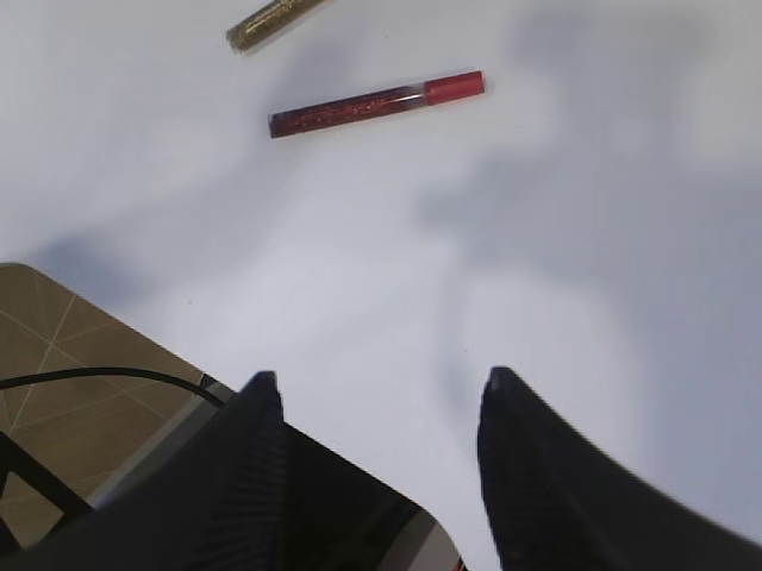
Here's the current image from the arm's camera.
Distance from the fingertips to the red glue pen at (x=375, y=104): twenty-five centimetres.
